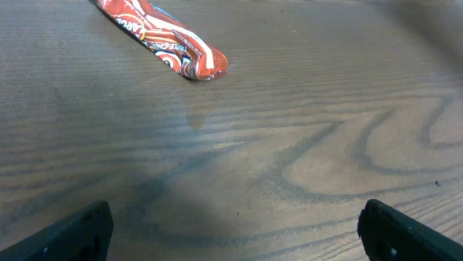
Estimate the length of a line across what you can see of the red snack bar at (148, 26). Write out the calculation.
Real span: about 3.5 cm
Opposite edges: (139, 39), (162, 9)
Span in the image = sqrt((162 - 139)^2 + (39 - 9)^2) = 38 px
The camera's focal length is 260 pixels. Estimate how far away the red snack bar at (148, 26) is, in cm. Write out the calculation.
Distance from the camera = focal length * real span / span in the image = 260 * 3.5 / 38 = 23.9 cm
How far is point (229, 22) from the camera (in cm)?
29.0
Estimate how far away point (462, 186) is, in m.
0.28
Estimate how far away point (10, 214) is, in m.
0.15
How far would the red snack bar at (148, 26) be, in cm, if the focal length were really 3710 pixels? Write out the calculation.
Distance from the camera = focal length * real span / span in the image = 3710 * 3.5 / 38 = 341.7 cm
